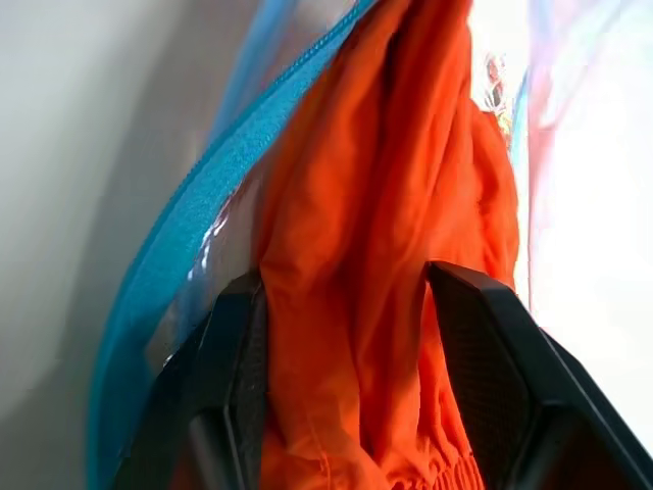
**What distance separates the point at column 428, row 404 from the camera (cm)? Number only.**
11.2

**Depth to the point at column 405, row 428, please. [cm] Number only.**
9.8

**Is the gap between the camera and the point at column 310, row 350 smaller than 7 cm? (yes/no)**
No

